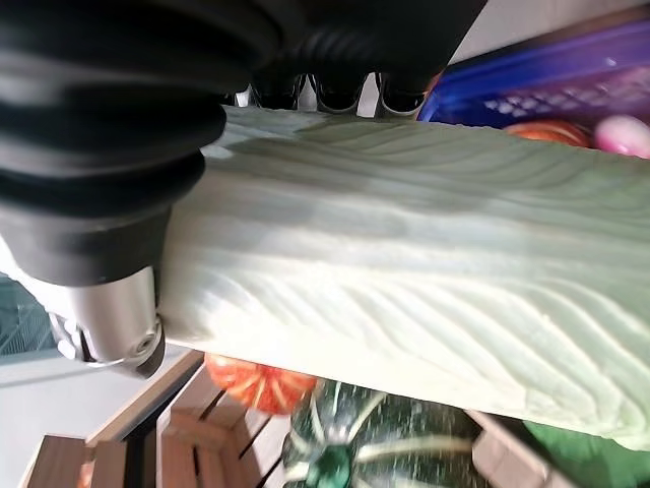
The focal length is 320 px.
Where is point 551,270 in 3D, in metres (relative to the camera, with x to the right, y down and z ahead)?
(0.056, 0.003, 0.075)

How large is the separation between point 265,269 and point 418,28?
6.1cm

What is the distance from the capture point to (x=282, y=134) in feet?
0.299

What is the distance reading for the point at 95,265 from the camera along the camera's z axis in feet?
0.205

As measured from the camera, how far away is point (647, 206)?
79 millimetres

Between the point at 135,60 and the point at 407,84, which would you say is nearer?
the point at 135,60

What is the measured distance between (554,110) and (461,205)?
44.1 cm

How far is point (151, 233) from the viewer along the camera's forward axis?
65 millimetres

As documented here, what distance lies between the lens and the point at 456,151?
0.298 feet

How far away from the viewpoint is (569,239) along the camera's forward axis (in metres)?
0.076

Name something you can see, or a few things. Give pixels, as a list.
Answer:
- cabbage (406,276)

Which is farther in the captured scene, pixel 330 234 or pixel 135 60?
pixel 330 234

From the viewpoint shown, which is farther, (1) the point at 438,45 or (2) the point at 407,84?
(2) the point at 407,84

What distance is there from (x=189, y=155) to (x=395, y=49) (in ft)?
0.166

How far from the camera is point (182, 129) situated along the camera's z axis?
0.054 meters

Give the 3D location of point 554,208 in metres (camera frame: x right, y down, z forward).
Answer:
(0.060, -0.012, 0.078)

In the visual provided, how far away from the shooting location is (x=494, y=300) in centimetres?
7.6

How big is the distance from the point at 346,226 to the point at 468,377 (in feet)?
0.163
